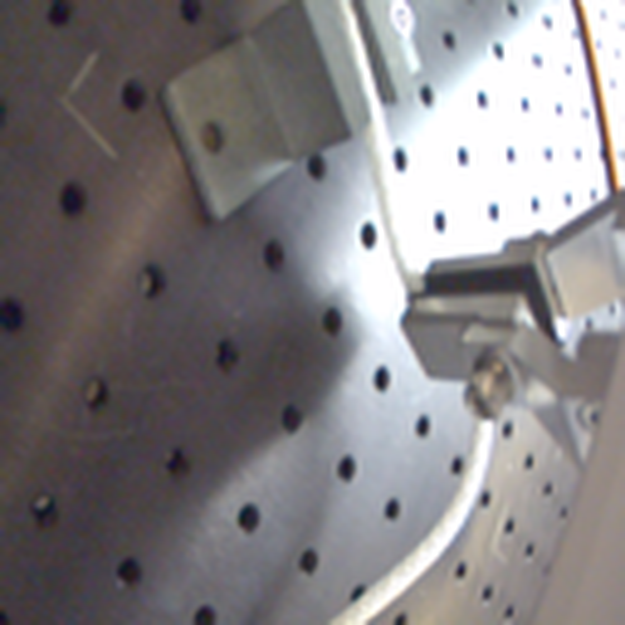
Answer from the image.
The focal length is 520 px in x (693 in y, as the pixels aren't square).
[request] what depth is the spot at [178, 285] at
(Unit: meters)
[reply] It's 0.125 m away.
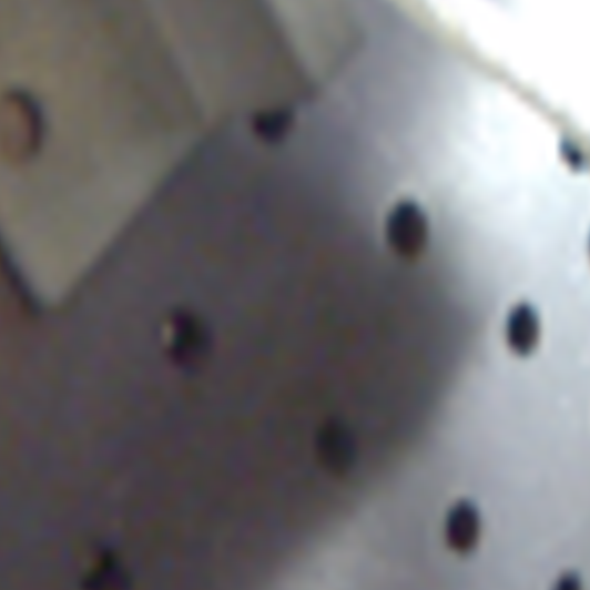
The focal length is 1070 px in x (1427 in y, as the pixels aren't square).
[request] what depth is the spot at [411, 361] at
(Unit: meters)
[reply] It's 0.152 m away.
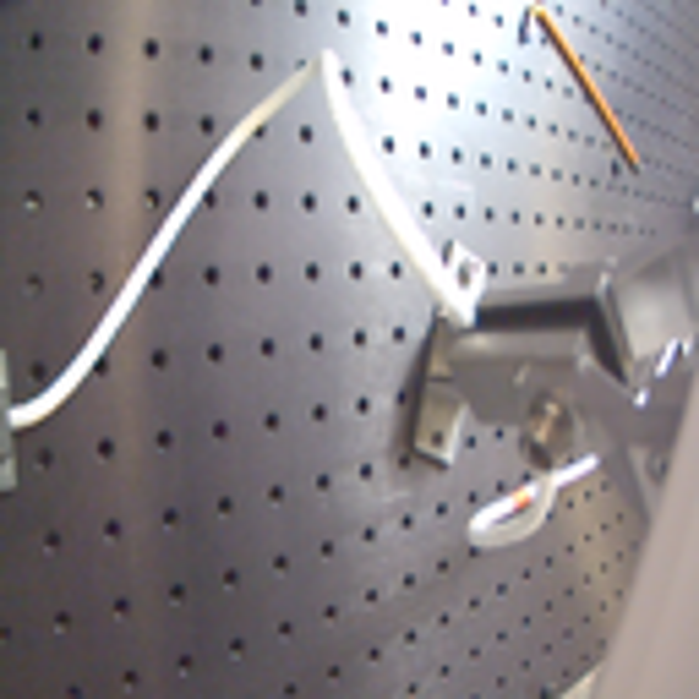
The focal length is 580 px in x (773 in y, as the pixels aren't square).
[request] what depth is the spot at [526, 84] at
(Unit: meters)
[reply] It's 0.358 m away.
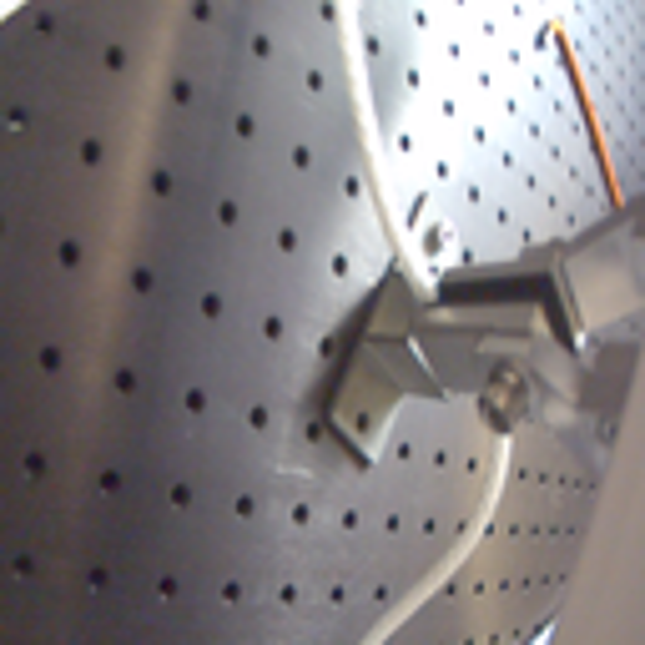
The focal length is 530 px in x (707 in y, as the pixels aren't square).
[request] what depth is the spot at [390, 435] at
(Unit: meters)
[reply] It's 0.224 m away.
